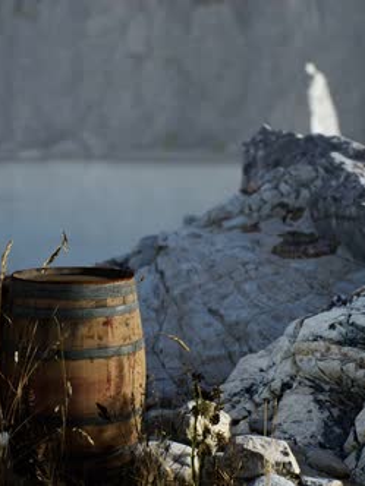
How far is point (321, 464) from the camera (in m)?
4.621
